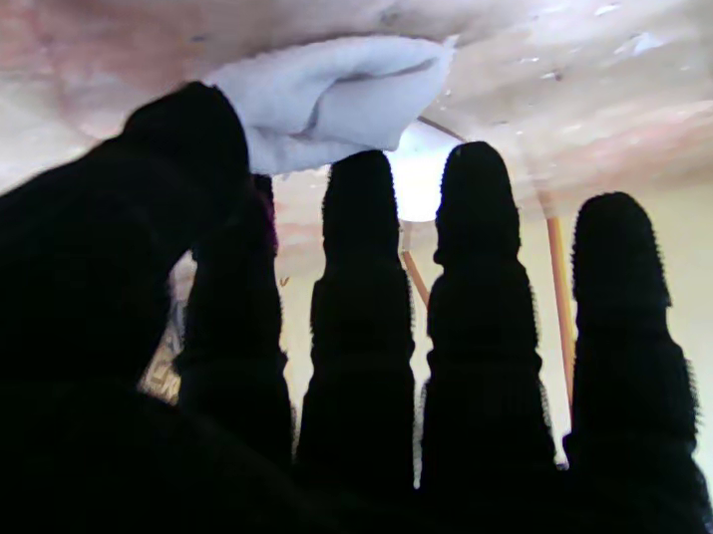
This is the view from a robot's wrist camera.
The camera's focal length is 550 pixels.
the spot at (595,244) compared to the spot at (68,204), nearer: the spot at (68,204)
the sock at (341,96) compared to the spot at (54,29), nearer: the spot at (54,29)
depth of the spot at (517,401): 0.11 meters
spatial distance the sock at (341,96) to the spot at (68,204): 0.07 meters
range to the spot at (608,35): 0.12 meters
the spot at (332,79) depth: 0.12 meters
